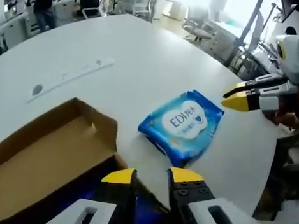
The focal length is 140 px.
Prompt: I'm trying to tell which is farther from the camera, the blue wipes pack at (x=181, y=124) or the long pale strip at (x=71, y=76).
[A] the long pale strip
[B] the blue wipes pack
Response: [A] the long pale strip

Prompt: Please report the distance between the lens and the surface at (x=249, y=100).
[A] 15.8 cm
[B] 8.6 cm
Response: [A] 15.8 cm

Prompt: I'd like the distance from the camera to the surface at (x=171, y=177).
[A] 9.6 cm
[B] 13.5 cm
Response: [A] 9.6 cm

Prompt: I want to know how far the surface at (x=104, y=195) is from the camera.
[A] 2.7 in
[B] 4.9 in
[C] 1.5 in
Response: [A] 2.7 in

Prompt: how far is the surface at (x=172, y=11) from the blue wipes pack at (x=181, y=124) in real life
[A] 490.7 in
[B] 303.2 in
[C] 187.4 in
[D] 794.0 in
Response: [C] 187.4 in

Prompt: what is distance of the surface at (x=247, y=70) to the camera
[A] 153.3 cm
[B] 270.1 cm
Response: [A] 153.3 cm

